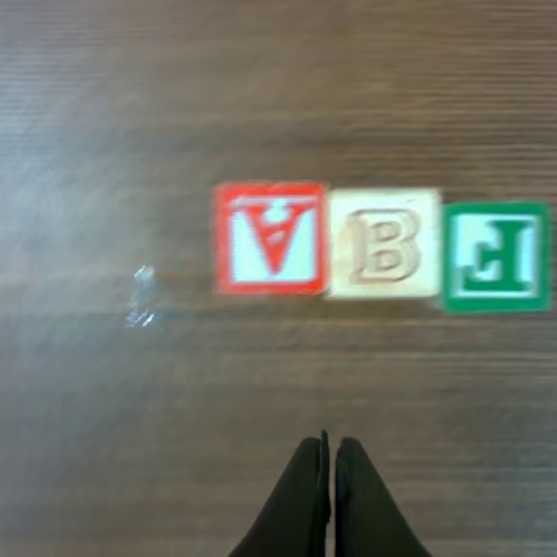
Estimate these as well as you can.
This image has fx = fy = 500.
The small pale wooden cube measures 30 mm across.
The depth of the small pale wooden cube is 137 mm.
